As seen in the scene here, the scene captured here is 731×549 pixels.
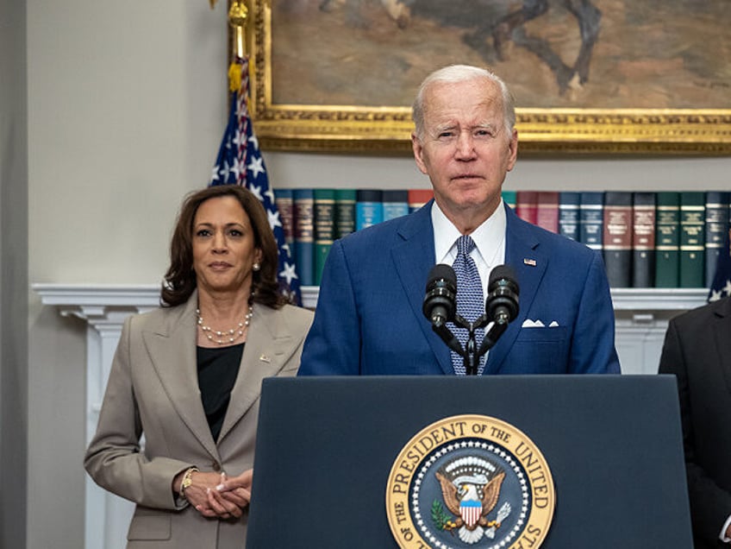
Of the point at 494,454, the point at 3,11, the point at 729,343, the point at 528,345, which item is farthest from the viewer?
the point at 3,11

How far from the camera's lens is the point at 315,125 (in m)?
5.18

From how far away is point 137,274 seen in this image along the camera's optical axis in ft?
17.2

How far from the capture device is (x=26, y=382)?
16.7 feet

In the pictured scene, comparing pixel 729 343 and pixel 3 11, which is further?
pixel 3 11

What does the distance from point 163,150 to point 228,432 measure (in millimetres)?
2231

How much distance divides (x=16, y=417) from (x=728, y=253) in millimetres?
3239

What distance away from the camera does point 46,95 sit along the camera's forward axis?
5219 millimetres

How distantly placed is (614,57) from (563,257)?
10.5 feet

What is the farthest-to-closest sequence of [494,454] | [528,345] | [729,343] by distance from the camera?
[729,343] > [528,345] > [494,454]

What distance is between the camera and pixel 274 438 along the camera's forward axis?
5.49ft

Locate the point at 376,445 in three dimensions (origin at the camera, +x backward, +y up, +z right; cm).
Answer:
(-163, -25, 2)

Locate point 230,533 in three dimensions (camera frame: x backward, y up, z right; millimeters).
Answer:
(-3295, -764, -399)

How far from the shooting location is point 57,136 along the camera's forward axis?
17.1 feet

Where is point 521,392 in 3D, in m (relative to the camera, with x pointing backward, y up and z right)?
(-1.64, -0.17, 0.23)

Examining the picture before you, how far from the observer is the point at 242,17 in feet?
16.1

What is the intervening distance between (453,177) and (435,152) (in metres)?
0.06

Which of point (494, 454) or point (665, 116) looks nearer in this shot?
point (494, 454)

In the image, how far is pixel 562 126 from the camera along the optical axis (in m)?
5.19

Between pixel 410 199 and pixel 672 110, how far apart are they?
4.27 feet

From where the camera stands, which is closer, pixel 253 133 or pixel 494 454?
pixel 494 454

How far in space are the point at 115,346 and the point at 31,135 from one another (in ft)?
3.52

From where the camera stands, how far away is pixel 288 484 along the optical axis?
166cm
